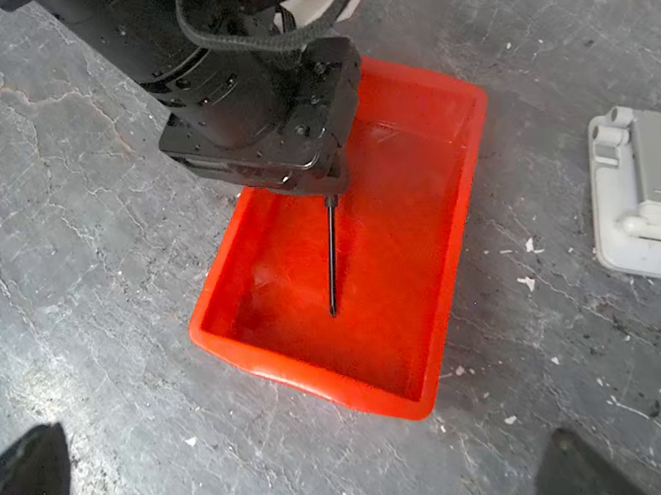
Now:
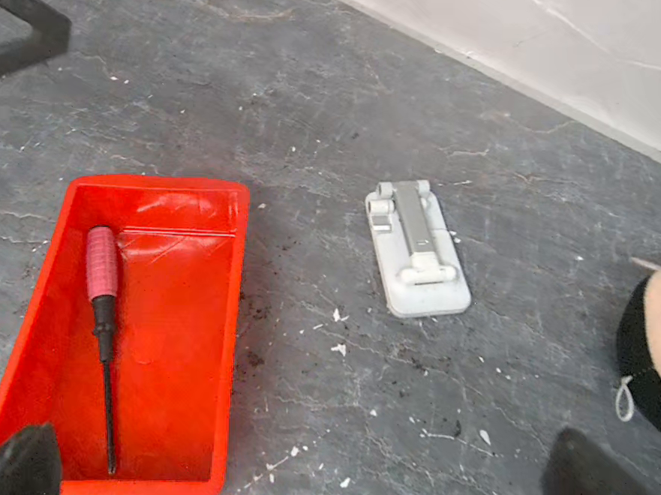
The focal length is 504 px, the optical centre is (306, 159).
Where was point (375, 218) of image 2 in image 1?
[599, 147]
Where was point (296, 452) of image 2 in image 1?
[462, 372]
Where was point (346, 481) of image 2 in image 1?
[511, 419]
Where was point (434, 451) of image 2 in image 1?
[620, 423]
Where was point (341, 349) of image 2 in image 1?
[529, 282]
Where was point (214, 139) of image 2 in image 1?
[417, 18]
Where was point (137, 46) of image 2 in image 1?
out of view
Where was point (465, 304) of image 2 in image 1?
out of view
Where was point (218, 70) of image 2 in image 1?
out of view
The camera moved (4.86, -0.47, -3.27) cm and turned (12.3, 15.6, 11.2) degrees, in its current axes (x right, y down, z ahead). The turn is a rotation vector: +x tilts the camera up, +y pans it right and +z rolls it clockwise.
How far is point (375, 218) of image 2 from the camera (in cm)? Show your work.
Match in image 1: (599, 147)
Lens distortion: small
Without the rotation = (599, 147) rotated by (-12.3, -15.6, -11.2) degrees = (442, 213)
Disparity in x = 442 - 375 = 67 px
Pixels from centre = 442 - 306 = 136 px
Depth = (focal length * move right - pixels from centre * move ahead) / disparity = (504 * 4.86 - 136 * (-3.27)) / 67 = (2449.44 - (-444.72)) / 67 = 2894.16 / 67 = 43.2 cm
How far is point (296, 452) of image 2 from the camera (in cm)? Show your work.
Match in image 1: (462, 372)
Lens distortion: small, but non-square pixels can throw off triangulation
Depth ≈ 33.0 cm
